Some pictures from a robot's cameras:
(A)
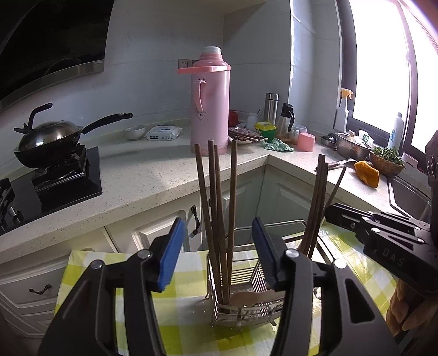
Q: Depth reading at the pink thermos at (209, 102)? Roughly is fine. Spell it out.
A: forty-eight centimetres
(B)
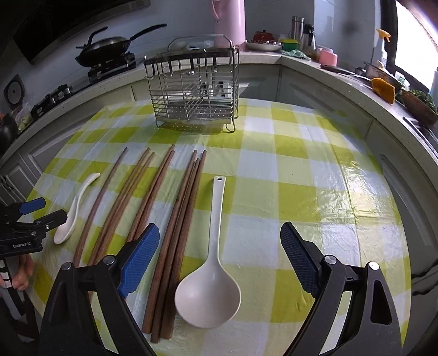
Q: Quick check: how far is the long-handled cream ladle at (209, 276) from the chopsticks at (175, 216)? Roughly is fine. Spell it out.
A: eight centimetres
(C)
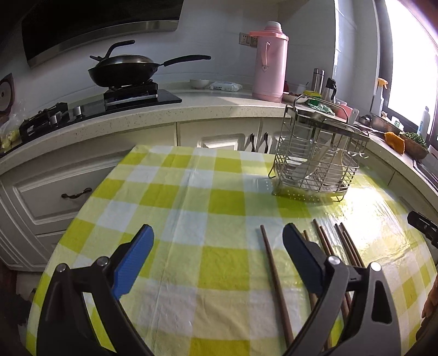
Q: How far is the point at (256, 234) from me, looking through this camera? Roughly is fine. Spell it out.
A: twenty-two centimetres
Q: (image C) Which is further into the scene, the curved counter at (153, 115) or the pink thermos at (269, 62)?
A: the pink thermos
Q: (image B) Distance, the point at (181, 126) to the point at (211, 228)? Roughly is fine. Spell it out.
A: twenty-three centimetres
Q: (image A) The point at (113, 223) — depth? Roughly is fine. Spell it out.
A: thirty-five centimetres
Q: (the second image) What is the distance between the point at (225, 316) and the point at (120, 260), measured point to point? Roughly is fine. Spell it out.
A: nine centimetres
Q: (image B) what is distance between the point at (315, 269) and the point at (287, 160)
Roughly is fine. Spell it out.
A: twenty-one centimetres
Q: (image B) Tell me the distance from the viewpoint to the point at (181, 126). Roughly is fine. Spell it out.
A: thirty-two centimetres
